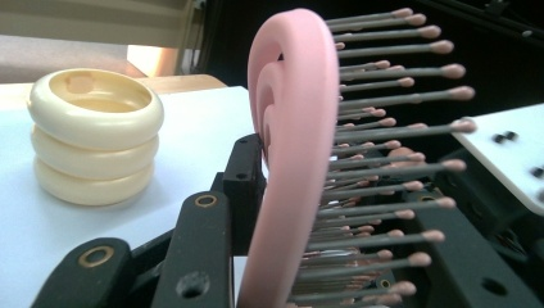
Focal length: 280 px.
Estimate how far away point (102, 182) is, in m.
0.247
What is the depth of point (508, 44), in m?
0.871
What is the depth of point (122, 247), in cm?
6.1
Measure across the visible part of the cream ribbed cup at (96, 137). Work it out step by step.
Real size ≈ 12.7 cm
Opposite edges: (96, 69), (96, 204)
Size in the image = 204 − 69 = 135 px
